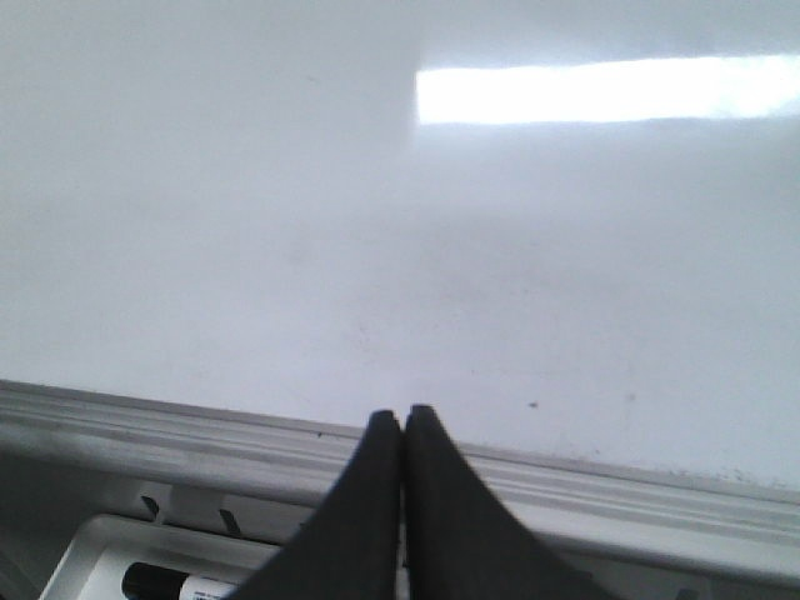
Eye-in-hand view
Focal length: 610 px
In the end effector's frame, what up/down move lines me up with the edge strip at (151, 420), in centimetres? down by 3.3 centimetres
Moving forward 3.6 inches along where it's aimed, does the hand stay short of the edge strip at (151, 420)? no
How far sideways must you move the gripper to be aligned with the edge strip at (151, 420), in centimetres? left by 7.7 centimetres
